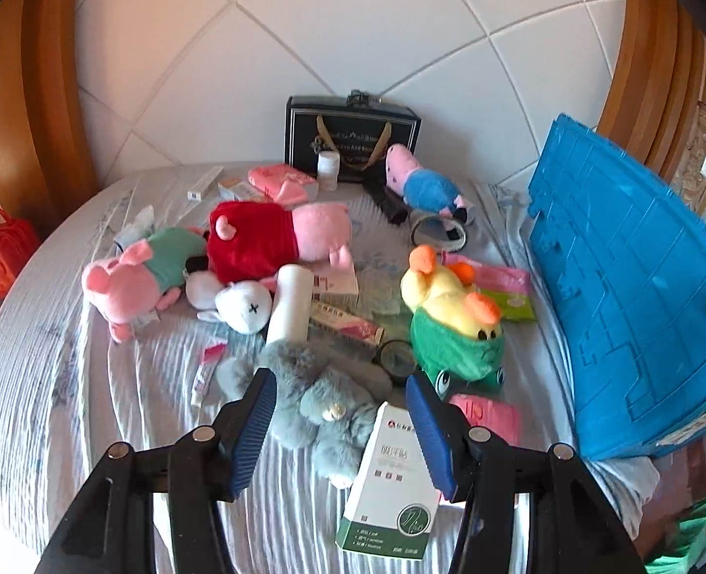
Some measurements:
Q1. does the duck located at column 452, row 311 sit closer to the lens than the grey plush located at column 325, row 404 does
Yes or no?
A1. no

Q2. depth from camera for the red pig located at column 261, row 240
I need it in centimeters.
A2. 34.2 centimeters

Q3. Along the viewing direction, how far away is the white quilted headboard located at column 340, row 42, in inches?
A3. 20.0 inches

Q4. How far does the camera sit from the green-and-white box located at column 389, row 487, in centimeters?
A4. 21.2 centimeters

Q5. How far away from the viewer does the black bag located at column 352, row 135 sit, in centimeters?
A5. 56.6 centimeters

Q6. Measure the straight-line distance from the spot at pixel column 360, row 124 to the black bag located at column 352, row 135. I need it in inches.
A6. 1.1 inches

